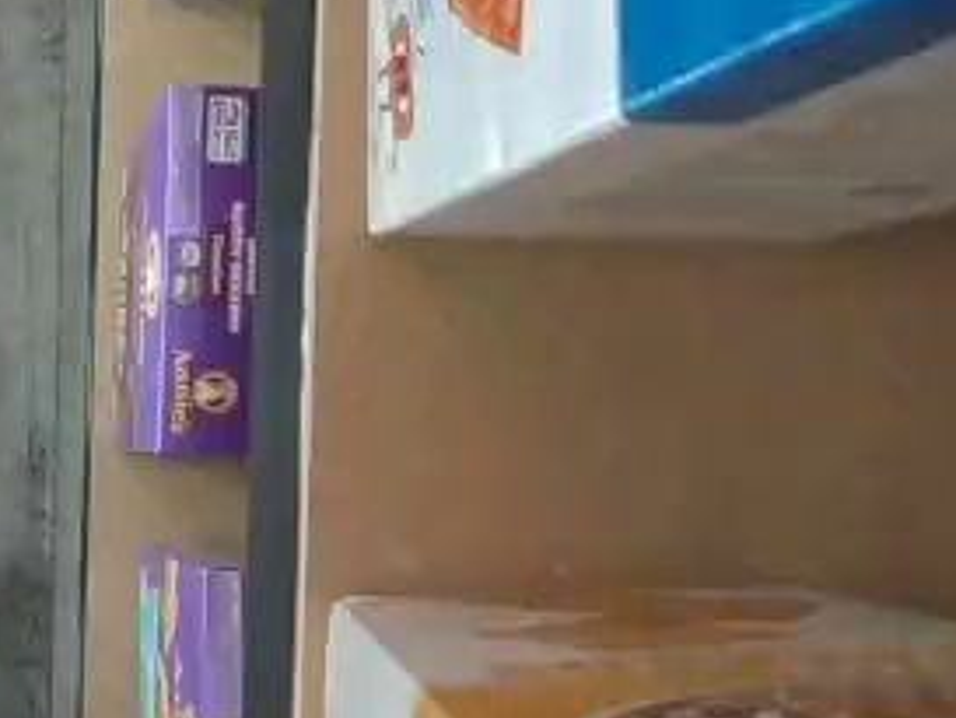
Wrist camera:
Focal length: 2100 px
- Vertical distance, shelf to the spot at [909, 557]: 0.000 m
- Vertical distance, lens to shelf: 0.321 m
